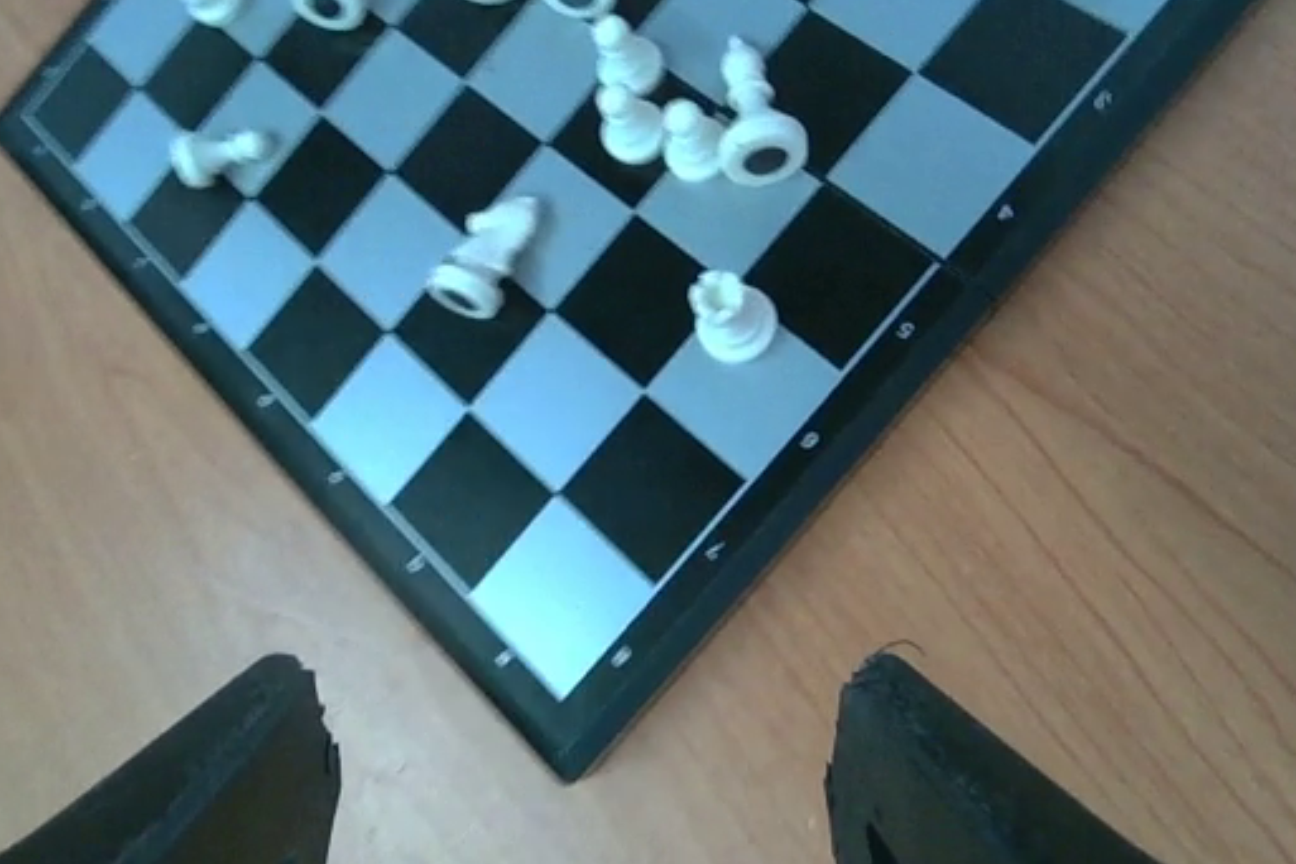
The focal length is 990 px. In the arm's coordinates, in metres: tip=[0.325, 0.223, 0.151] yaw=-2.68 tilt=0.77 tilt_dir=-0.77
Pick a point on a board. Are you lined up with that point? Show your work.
Board: at (569, 486)
Going straight down, the gripper lands at: (772, 662)
Error right in the image: about -0.043 m
Error up in the image: about 0.039 m
Image right, in the arm's axes = (cos(yaw), sin(yaw)) = (cos(-2.68), sin(-2.68)) = (-0.895, -0.445)
Image up, in the arm's axes = (-sin(yaw), cos(yaw)) = (0.445, -0.895)
Move = error right * image right + error up * image up = -0.043 * (-0.895, -0.445) + 0.039 * (0.445, -0.895) = (0.056, -0.016) m
New position = tip + move = (0.325, 0.223) + (0.056, -0.016) = (0.381, 0.207) m
Distance to move = sqrt(0.056^2 + (-0.016)^2) = 0.058 m
Lined up (within 0.02 m)? 0.058 >= 0.02, so no
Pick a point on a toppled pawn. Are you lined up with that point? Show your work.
Toppled pawn: at (468, 276)
Going straight down, the gripper lands at: (772, 662)
Error right in the image: about -0.066 m
Error up in the image: about 0.089 m
Image right, in the arm's axes = (cos(yaw), sin(yaw)) = (cos(-2.68), sin(-2.68)) = (-0.895, -0.445)
Image up, in the arm's axes = (-sin(yaw), cos(yaw)) = (0.445, -0.895)
Move = error right * image right + error up * image up = -0.066 * (-0.895, -0.445) + 0.089 * (0.445, -0.895) = (0.099, -0.050) m
New position = tip + move = (0.325, 0.223) + (0.099, -0.050) = (0.424, 0.173) m
Distance to move = sqrt(0.099^2 + (-0.050)^2) = 0.111 m
Lined up (within 0.02 m)? 0.111 >= 0.02, so no
